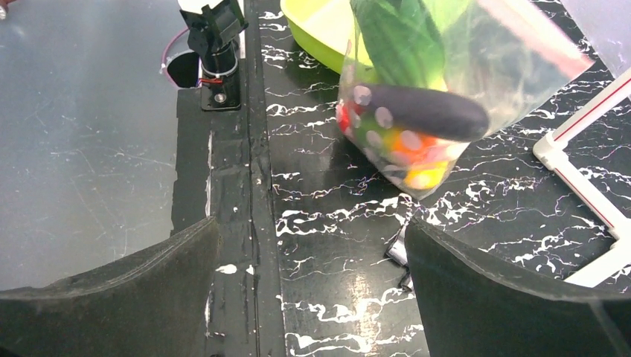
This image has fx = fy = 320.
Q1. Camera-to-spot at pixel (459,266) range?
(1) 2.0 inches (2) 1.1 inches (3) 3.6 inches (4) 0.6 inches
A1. (3)

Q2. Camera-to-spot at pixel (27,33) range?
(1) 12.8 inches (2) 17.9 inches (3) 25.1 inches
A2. (3)

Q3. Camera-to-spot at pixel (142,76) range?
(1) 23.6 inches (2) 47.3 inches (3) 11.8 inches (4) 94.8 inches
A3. (1)

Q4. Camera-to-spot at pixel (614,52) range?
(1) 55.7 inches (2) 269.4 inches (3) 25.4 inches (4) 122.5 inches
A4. (3)

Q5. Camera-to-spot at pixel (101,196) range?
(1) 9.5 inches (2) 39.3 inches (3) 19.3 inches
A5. (3)

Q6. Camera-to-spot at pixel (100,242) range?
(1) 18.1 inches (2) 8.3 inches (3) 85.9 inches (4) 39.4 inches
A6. (1)

